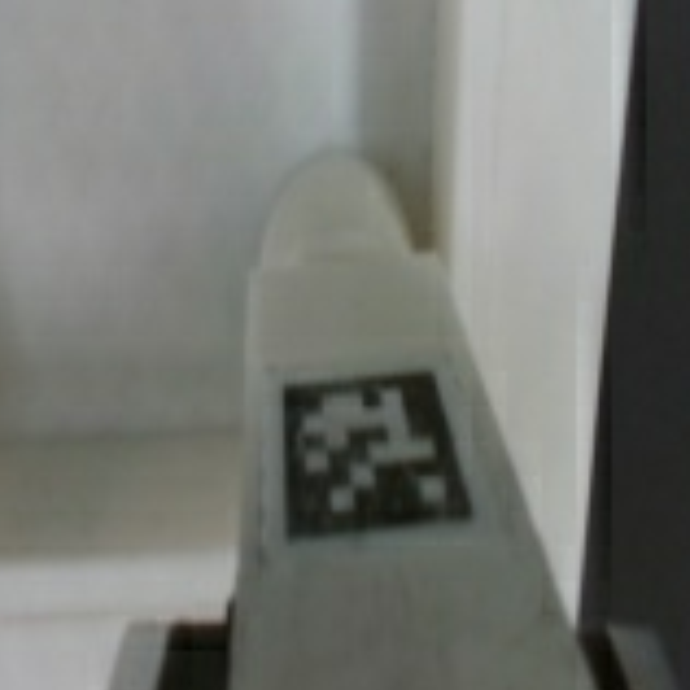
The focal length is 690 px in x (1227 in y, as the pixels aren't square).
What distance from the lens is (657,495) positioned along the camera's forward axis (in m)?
0.16

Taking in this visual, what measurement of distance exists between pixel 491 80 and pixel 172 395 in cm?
7.8

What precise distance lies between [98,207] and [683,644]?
5.86 inches

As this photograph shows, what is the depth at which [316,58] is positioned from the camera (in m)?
0.13

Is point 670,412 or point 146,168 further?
point 670,412

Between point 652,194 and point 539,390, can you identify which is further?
point 652,194

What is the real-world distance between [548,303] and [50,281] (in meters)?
0.10

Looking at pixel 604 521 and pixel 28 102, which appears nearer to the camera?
pixel 28 102

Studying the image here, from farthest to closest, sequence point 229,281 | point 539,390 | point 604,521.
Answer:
point 604,521 → point 229,281 → point 539,390

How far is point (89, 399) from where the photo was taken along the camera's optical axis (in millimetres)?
148

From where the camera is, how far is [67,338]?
5.69 inches

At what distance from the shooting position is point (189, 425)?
0.15 meters

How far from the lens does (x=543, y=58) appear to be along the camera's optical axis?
108mm

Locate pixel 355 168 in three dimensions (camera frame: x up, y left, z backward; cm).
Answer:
(1.9, -0.2, -13.3)

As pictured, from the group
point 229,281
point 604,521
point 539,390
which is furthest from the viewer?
point 604,521

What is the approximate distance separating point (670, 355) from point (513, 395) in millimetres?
52

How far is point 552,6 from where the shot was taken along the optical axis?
0.11 m

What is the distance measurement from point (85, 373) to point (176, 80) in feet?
0.14

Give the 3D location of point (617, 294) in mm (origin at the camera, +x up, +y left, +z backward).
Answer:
(6, -59, -150)

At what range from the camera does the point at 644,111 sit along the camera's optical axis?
0.14 meters

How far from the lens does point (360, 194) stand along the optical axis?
4.95 inches

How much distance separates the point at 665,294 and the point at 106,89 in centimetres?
11.9

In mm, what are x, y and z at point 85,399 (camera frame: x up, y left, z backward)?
(-7, 56, -148)
